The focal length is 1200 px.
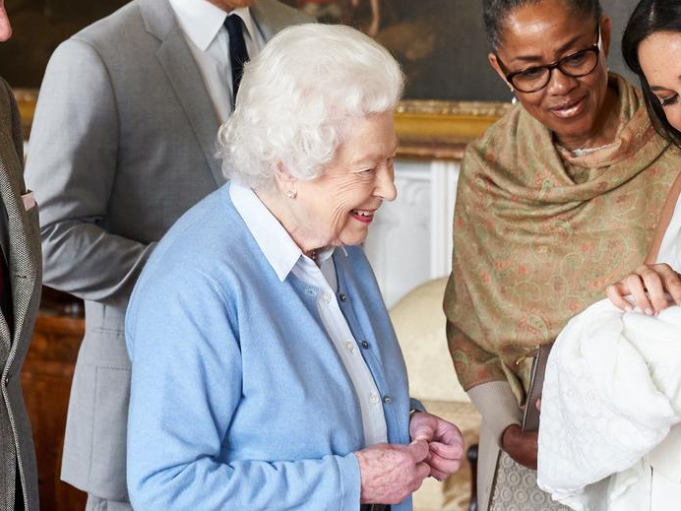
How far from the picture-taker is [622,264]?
2737 mm

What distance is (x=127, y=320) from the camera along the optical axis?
2.33 meters

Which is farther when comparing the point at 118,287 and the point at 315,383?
the point at 118,287

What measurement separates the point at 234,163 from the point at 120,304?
90 cm

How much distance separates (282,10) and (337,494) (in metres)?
1.91

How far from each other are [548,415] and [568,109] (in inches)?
34.5

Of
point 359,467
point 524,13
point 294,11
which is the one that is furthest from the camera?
point 294,11

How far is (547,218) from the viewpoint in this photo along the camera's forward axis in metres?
2.85

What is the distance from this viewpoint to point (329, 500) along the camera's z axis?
2.07 m

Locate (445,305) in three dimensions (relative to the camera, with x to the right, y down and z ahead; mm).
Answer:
(269, 129, 3083)

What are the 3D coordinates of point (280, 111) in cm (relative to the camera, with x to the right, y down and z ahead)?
(-11, -26, 214)

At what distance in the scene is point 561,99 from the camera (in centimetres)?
272

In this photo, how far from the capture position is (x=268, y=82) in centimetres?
217

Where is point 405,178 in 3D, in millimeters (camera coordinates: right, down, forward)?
(250, -294, 4580)

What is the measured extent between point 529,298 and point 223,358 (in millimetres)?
1044

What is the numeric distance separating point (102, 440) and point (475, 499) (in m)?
1.30

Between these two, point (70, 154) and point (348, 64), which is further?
point (70, 154)

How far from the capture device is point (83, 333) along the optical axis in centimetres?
473

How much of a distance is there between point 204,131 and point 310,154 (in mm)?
1008

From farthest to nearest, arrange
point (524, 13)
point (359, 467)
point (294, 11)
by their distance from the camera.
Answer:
1. point (294, 11)
2. point (524, 13)
3. point (359, 467)

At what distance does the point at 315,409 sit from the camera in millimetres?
2094

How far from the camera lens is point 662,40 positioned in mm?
2092
